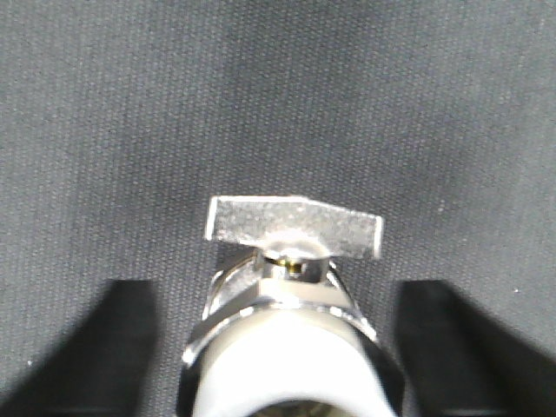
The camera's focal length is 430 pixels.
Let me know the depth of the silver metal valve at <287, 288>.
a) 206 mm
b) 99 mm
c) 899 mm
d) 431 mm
b
